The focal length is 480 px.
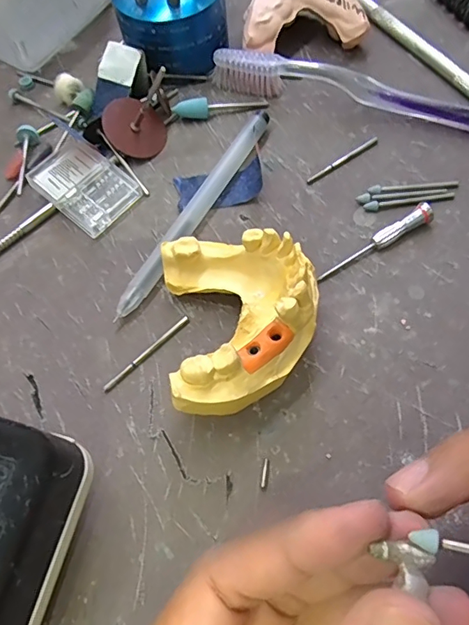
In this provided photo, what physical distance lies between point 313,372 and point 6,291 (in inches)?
5.49

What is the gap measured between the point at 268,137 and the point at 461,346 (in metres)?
0.14

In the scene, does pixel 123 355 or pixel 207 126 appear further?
pixel 207 126

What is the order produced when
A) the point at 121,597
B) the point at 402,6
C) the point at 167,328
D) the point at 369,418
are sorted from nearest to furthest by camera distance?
1. the point at 121,597
2. the point at 369,418
3. the point at 167,328
4. the point at 402,6

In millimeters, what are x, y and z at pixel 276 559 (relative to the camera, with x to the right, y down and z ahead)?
(10, 58, 113)

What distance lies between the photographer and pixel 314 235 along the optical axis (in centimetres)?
21.9

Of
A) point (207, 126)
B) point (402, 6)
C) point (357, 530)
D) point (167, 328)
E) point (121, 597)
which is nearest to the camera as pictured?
point (357, 530)

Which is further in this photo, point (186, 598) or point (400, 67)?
point (400, 67)

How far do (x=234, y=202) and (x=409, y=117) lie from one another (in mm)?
102

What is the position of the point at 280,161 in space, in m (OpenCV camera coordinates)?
(0.023, -0.076, 0.240)

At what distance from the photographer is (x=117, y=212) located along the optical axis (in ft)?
0.74

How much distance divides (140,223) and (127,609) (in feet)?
0.51

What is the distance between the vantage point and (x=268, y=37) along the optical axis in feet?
0.84

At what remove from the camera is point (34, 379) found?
0.20 metres

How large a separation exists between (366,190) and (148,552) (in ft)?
0.58

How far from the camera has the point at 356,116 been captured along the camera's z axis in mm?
249

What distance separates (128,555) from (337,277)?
0.441ft

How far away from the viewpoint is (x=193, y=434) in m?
0.18

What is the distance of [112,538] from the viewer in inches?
6.60

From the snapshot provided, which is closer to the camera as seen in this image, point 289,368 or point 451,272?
point 289,368

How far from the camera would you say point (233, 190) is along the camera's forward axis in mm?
232

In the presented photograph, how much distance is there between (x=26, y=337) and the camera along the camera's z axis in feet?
0.67

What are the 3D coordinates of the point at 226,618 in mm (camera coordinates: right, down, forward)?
(-2, 73, 114)
